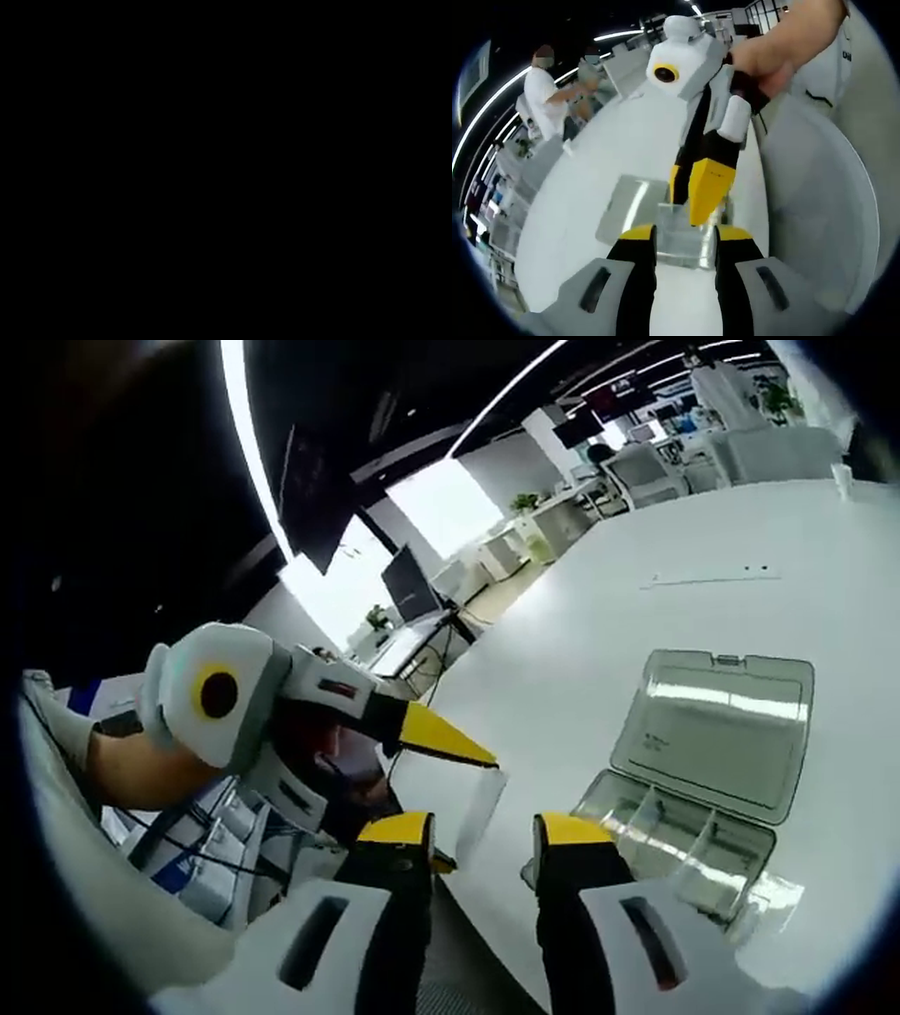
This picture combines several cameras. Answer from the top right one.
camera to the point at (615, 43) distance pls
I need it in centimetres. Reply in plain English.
Relative to the camera, the point at (615, 43) sits at a depth of 340.1 centimeters.
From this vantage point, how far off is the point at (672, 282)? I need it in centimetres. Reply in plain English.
The estimated depth of the point at (672, 282) from the camera is 20.4 centimeters.
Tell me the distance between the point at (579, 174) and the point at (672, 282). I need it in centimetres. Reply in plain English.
Measured point to point, the point at (579, 174) and the point at (672, 282) are 57.6 centimeters apart.
